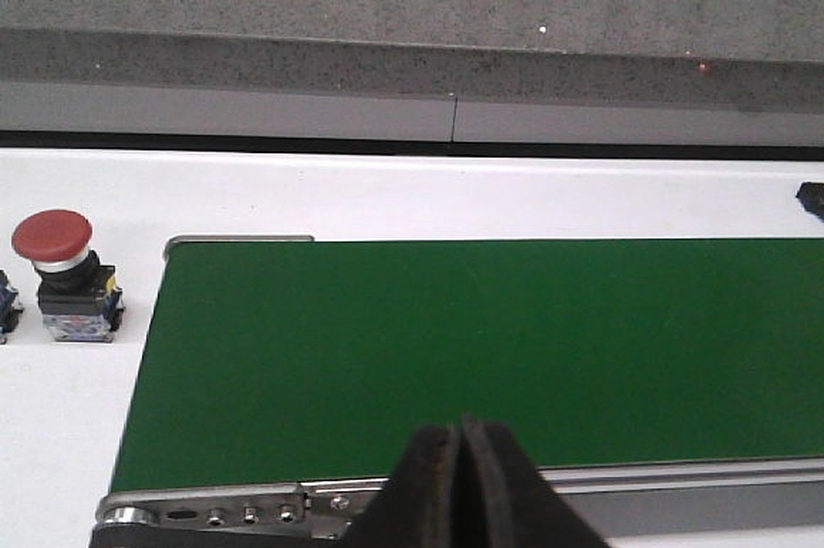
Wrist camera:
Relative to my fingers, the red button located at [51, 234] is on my left.
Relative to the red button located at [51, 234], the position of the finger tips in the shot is lower.
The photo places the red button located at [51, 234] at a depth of 37.4 centimeters.
